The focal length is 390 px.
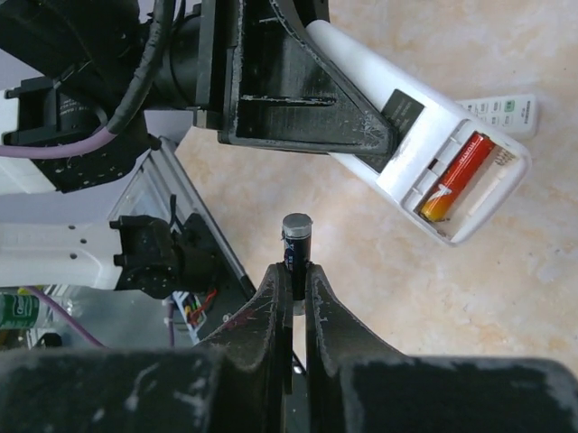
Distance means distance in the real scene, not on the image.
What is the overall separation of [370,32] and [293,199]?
227 millimetres

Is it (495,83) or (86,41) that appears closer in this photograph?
(86,41)

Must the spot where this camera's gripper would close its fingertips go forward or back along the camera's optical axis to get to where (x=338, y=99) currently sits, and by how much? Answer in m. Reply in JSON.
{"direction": "forward", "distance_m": 0.036}

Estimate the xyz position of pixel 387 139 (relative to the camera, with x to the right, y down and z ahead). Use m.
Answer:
(0.045, -0.035, 0.174)

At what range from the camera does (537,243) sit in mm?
313

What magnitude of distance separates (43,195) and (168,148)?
8.91 inches

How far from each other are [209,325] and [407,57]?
0.42 m

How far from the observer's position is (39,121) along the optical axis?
10.99 inches

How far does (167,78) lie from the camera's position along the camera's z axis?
9.44 inches

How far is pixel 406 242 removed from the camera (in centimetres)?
38.9

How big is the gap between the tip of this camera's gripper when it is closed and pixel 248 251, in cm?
38.7

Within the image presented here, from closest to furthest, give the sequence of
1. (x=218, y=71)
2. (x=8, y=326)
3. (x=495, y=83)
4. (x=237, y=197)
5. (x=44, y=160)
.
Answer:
(x=218, y=71) → (x=44, y=160) → (x=495, y=83) → (x=237, y=197) → (x=8, y=326)

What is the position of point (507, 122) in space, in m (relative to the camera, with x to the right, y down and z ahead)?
(0.191, -0.083, 0.331)

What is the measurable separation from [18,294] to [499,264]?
0.79 meters

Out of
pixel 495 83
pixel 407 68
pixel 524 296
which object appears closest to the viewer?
pixel 524 296

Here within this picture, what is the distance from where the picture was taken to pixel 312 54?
0.18m

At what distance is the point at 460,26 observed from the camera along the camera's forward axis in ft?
1.31

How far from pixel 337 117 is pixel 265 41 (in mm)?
58

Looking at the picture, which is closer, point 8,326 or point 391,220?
point 391,220

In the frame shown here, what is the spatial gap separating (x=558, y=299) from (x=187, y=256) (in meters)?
0.40

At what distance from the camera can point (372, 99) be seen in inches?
7.27

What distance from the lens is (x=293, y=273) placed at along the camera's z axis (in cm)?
13.2

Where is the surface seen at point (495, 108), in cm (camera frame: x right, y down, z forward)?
(18.5, -9.7, 34.0)

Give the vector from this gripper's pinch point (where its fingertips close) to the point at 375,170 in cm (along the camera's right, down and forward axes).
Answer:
(3.8, -4.4, 3.9)

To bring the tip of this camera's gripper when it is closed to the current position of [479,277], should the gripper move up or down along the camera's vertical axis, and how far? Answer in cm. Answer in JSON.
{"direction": "down", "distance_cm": 3.3}

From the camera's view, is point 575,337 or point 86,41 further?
point 575,337

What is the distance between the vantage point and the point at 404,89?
176 mm
